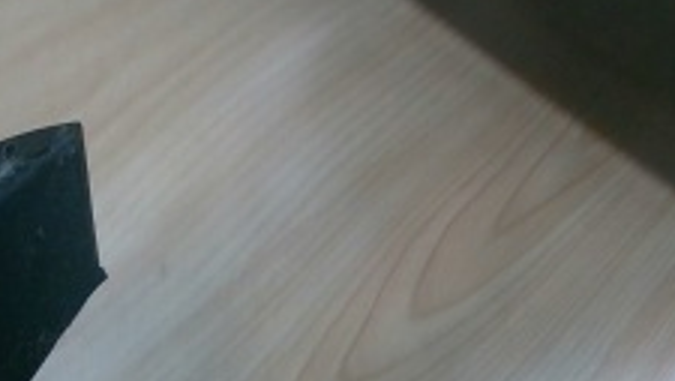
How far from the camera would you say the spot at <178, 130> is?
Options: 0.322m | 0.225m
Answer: 0.225m
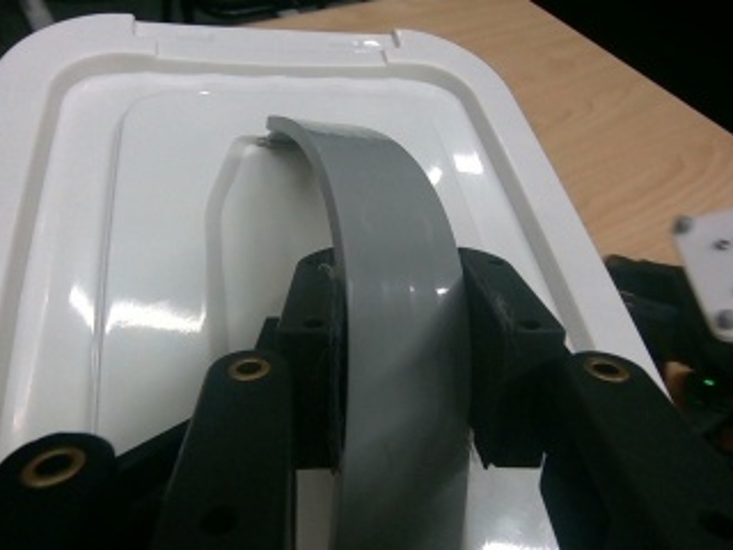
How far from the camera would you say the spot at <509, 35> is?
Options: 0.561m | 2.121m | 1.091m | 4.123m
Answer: 0.561m
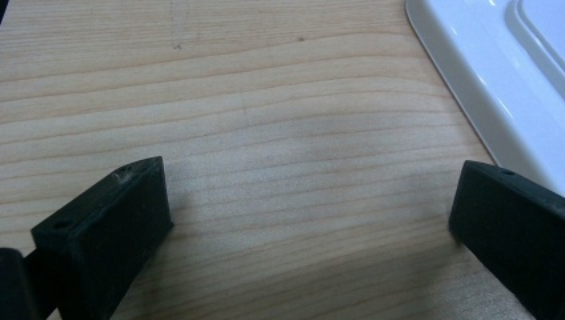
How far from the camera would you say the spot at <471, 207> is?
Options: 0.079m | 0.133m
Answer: 0.079m
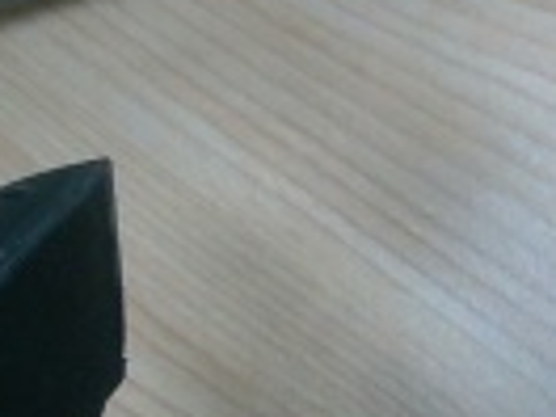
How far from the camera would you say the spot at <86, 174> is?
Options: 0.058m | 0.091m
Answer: 0.091m
